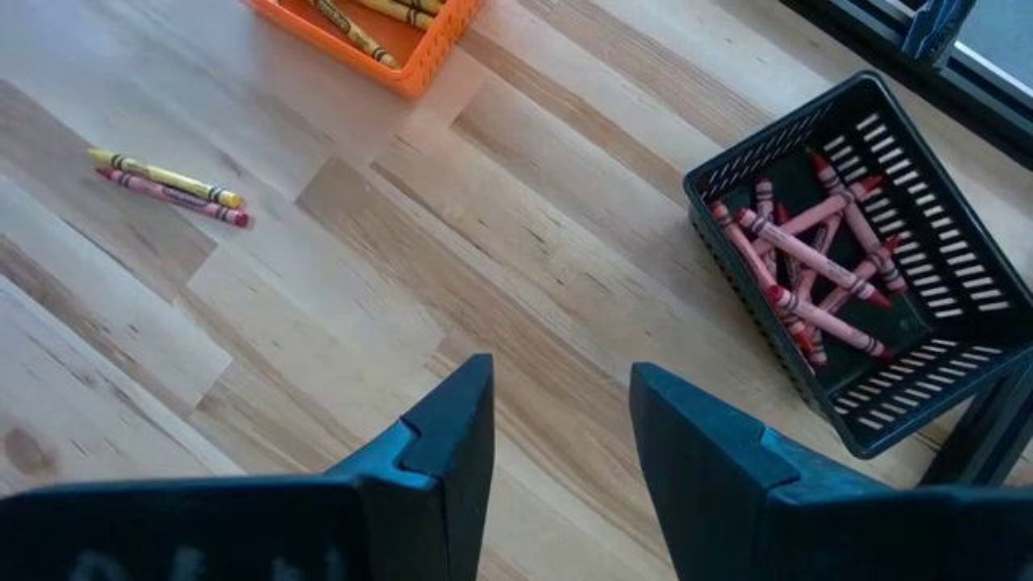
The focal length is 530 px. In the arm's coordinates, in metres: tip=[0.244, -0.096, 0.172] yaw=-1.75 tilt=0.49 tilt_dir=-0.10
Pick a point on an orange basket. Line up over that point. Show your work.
Orange basket: pixel (422, 66)
Going straight down, the gripper lands at: (559, 366)
Offset right in the image ≈ -0.072 m
Offset up in the image ≈ 0.157 m
Image right, in the arm's axes = (cos(yaw), sin(yaw)) = (cos(-1.75), sin(-1.75)) = (-0.178, -0.984)
Image up, in the arm's axes = (-sin(yaw), cos(yaw)) = (0.984, -0.178)
Move = offset right × image right + offset up × image up = -0.072 × (-0.178, -0.984) + 0.157 × (0.984, -0.178) = (0.167, 0.043) m
Target = tip + move = (0.244, -0.096) + (0.167, 0.043) = (0.411, -0.053) m
Length of the move = √(0.167² + 0.043²) = 0.172 m
Lined up already (within 0.02 m)? 0.172 ≥ 0.02, so no
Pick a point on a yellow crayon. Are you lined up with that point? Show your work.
Yellow crayon: pixel (108, 160)
Going straight down, the gripper lands at: (559, 366)
Offset right in the image ≈ -0.260 m
Offset up in the image ≈ 0.118 m
Image right, in the arm's axes = (cos(yaw), sin(yaw)) = (cos(-1.75), sin(-1.75)) = (-0.178, -0.984)
Image up, in the arm's axes = (-sin(yaw), cos(yaw)) = (0.984, -0.178)
Move = offset right × image right + offset up × image up = -0.260 × (-0.178, -0.984) + 0.118 × (0.984, -0.178) = (0.162, 0.235) m
Target = tip + move = (0.244, -0.096) + (0.162, 0.235) = (0.406, 0.139) m
Length of the move = √(0.162² + 0.235²) = 0.285 m
Lined up (within 0.02 m)? 0.285 ≥ 0.02, so no
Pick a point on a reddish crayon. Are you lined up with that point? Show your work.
Reddish crayon: pixel (748, 218)
Going straight down, the gripper lands at: (559, 366)
Offset right in the image ≈ 0.100 m
Offset up in the image ≈ 0.078 m
Image right, in the arm's axes = (cos(yaw), sin(yaw)) = (cos(-1.75), sin(-1.75)) = (-0.178, -0.984)
Image up, in the arm's axes = (-sin(yaw), cos(yaw)) = (0.984, -0.178)
Move = offset right × image right + offset up × image up = 0.100 × (-0.178, -0.984) + 0.078 × (0.984, -0.178) = (0.059, -0.112) m
Target = tip + move = (0.244, -0.096) + (0.059, -0.112) = (0.303, -0.208) m
Length of the move = √(0.059² + (-0.112)²) = 0.127 m
Lined up (within 0.02 m)? 0.127 ≥ 0.02, so no
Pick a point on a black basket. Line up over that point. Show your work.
Black basket: pixel (956, 330)
Going straight down, the gripper lands at: (559, 366)
Offset right in the image ≈ 0.212 m
Offset up in the image ≈ 0.020 m
Image right, in the arm's axes = (cos(yaw), sin(yaw)) = (cos(-1.75), sin(-1.75)) = (-0.178, -0.984)
Image up, in the arm's axes = (-sin(yaw), cos(yaw)) = (0.984, -0.178)
Move = offset right × image right + offset up × image up = 0.212 × (-0.178, -0.984) + 0.020 × (0.984, -0.178) = (-0.018, -0.212) m
Target = tip + move = (0.244, -0.096) + (-0.018, -0.212) = (0.226, -0.308) m
Length of the move = √((-0.018)² + (-0.212)²) = 0.213 m
Lined up already (within 0.02 m)? 0.213 ≥ 0.02, so no
